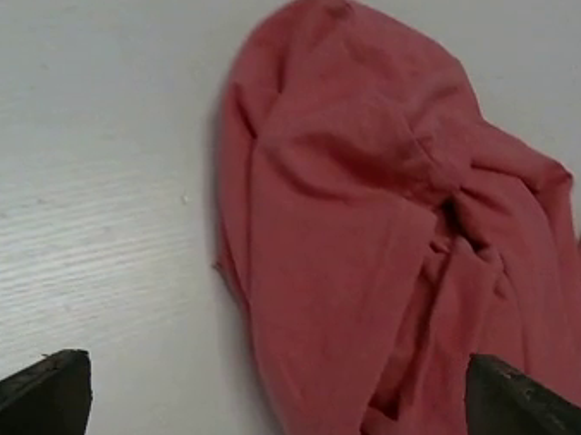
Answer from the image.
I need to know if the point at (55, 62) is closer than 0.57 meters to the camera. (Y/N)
Y.
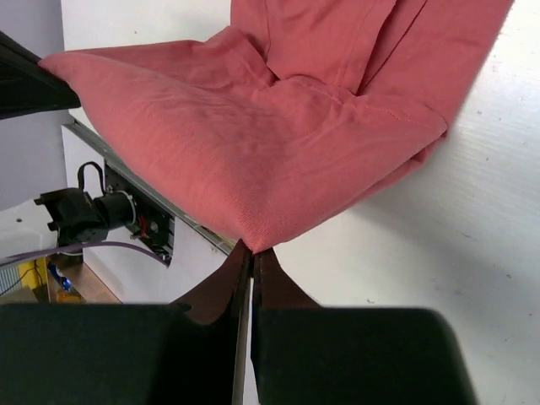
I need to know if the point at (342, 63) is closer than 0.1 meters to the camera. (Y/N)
N.
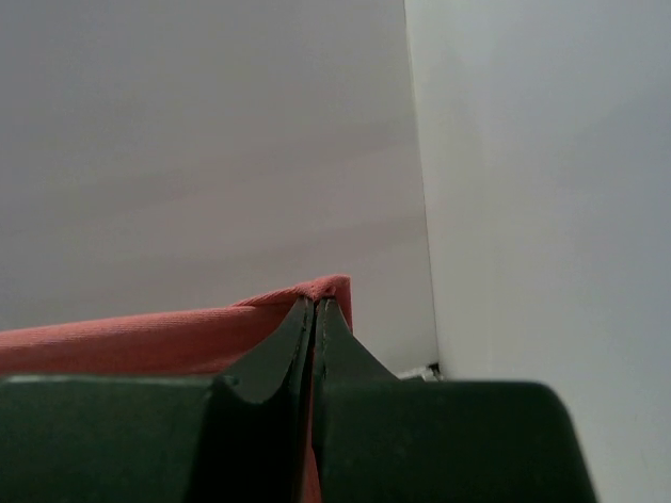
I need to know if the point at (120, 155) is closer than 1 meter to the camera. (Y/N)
Y.
